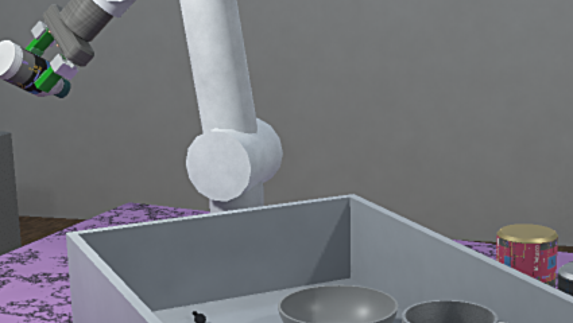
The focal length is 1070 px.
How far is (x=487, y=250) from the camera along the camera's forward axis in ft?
5.283

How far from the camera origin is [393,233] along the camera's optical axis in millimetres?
1362

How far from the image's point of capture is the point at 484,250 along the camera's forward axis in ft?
5.284

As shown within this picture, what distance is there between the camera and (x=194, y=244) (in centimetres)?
138.0

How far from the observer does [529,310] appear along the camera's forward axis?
43.68 inches

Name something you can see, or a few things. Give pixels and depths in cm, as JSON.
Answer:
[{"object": "bowl", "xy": [337, 312], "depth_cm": 131.0}, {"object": "bottle", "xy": [23, 69], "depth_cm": 156.0}]

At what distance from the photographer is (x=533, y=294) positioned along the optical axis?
110.0 cm

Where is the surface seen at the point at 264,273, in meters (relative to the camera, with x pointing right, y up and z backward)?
(-0.029, -0.151, -1.431)

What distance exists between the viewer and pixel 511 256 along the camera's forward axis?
4.260 ft

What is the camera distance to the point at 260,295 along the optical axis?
4.677ft

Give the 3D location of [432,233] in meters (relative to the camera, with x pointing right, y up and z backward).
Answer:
(0.175, -0.087, -1.284)
